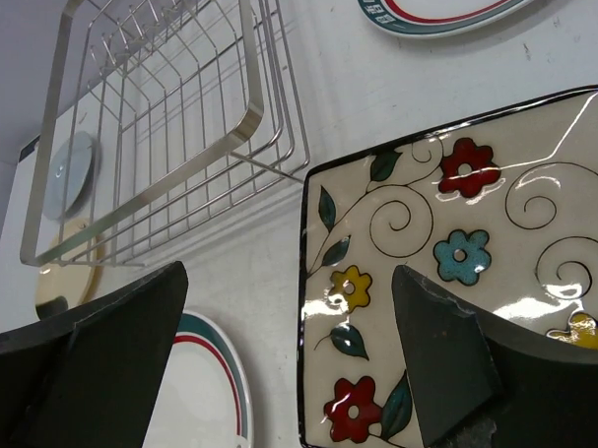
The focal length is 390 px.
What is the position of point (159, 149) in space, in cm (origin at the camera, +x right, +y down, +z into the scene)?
(-18.3, -9.8, 50.8)

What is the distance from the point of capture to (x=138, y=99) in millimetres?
586

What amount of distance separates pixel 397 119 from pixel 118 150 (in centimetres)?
42.3

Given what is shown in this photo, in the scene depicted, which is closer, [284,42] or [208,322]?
[208,322]

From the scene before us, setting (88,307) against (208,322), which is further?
(208,322)

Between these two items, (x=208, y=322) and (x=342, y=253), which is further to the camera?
(x=208, y=322)

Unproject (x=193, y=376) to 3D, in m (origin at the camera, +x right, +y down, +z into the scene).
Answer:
(-0.097, 0.140, 0.352)

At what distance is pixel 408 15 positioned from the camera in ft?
1.05

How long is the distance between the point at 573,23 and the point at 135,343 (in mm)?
314

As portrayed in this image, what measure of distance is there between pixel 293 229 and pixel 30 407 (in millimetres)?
279

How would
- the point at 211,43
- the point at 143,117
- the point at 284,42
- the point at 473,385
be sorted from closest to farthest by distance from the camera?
1. the point at 473,385
2. the point at 284,42
3. the point at 211,43
4. the point at 143,117

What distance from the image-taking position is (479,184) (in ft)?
0.80

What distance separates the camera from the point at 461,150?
0.25 metres

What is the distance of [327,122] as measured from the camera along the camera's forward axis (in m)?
0.35

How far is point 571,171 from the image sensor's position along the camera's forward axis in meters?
0.21

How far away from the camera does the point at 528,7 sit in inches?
10.69

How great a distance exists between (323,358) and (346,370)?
0.060ft

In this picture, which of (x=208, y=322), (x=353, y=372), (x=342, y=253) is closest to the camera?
(x=353, y=372)

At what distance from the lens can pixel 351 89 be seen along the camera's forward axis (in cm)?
34.8

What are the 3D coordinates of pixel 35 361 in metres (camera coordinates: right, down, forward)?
(-0.045, 0.024, 0.065)

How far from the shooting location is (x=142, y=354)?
10.9 cm

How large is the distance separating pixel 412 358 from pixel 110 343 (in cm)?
8.9

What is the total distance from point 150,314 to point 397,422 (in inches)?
7.14
